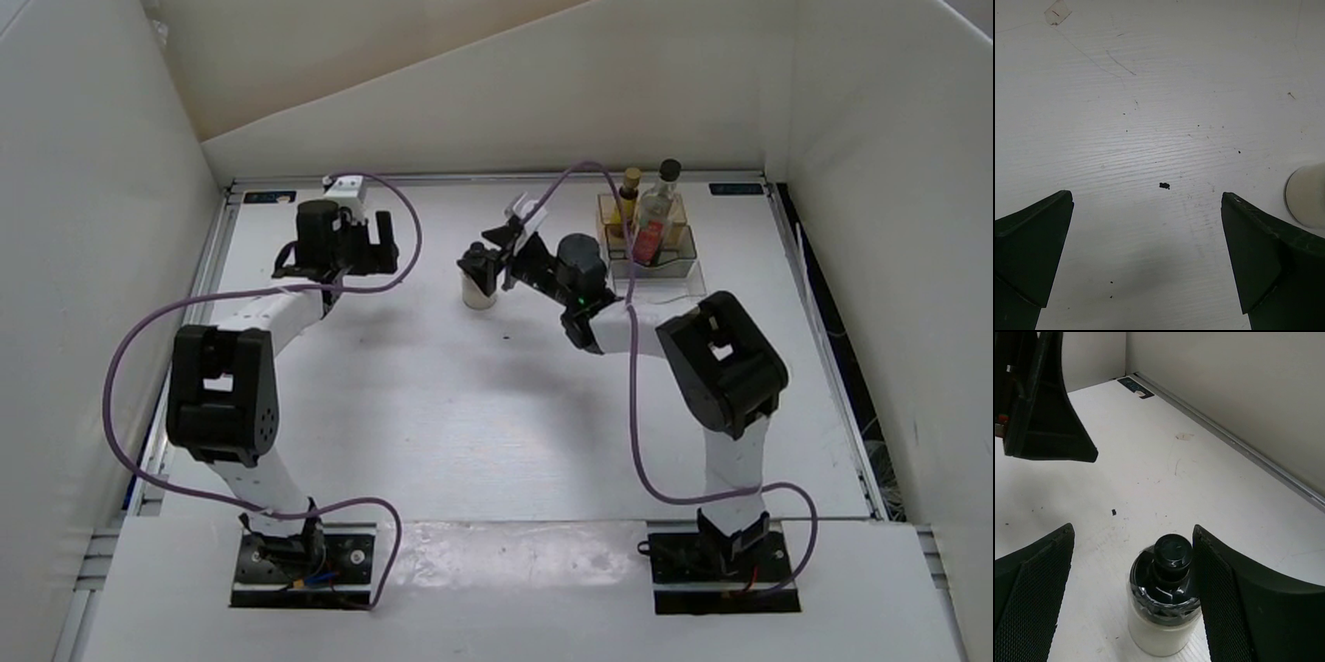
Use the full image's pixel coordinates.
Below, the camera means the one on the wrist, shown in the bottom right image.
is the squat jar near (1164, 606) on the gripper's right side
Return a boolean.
True
